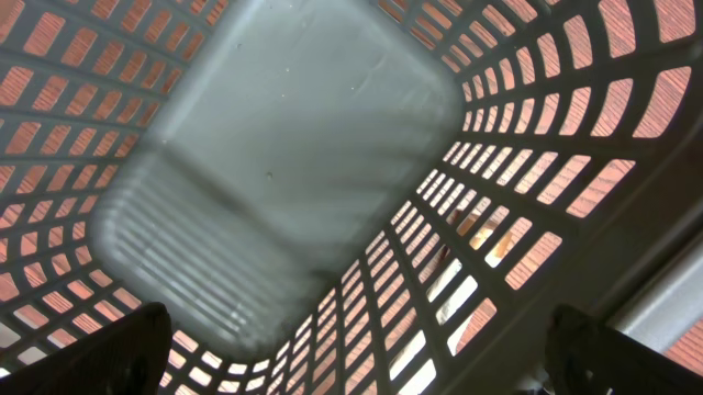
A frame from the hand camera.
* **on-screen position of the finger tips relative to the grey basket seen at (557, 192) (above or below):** below
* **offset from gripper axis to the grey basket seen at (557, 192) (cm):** right 9.2, then up 0.5
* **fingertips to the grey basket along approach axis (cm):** 7.3
